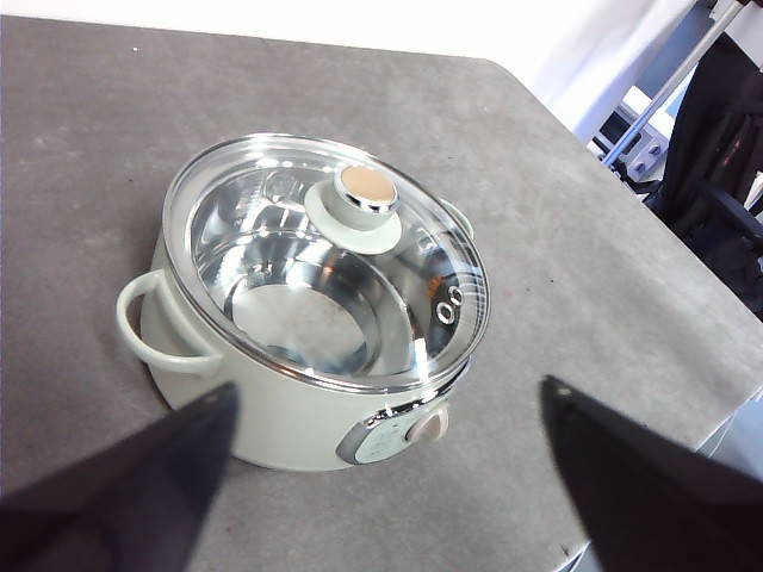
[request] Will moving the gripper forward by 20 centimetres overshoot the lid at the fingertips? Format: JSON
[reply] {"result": false}
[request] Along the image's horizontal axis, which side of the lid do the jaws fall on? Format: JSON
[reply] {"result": "right"}
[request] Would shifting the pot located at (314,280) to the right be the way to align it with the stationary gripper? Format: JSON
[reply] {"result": true}
